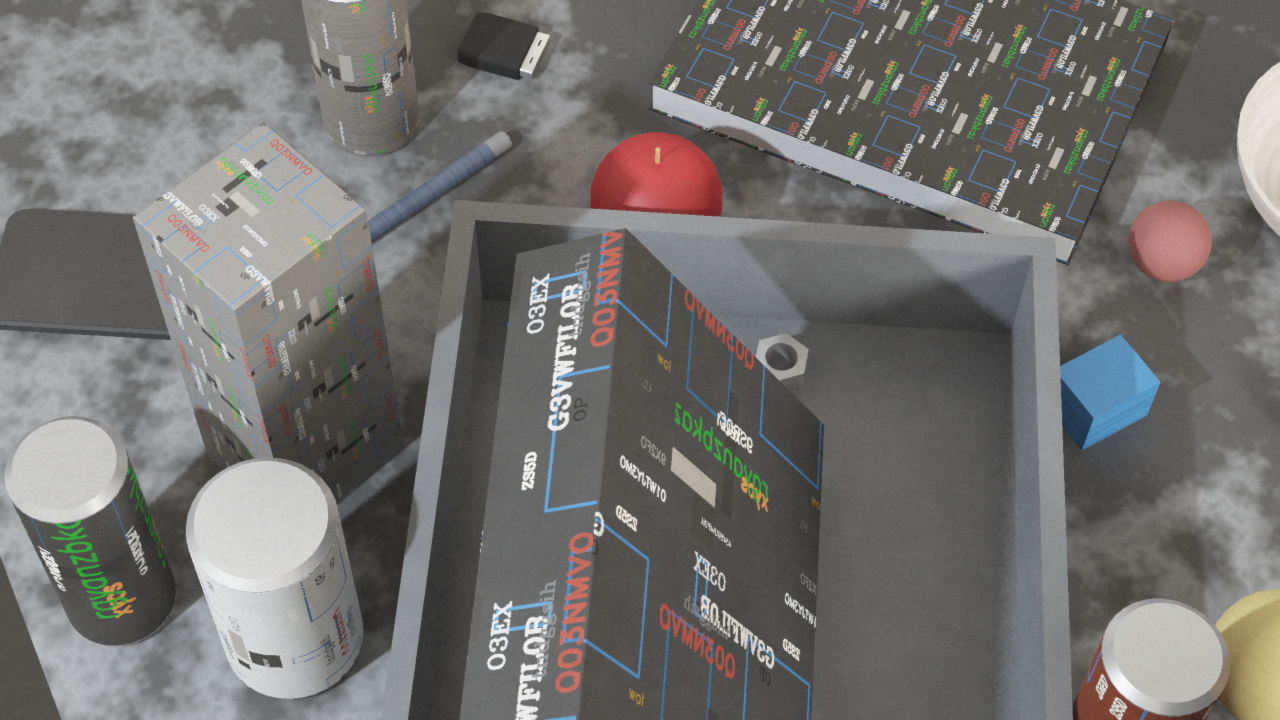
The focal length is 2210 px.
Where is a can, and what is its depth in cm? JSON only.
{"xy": [276, 576], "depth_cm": 94.4}
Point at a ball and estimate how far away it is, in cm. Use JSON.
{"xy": [1169, 241], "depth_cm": 114.4}
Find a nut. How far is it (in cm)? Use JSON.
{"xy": [788, 352], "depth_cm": 114.0}
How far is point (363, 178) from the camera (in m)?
1.207
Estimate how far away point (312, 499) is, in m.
0.964
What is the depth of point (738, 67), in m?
1.221
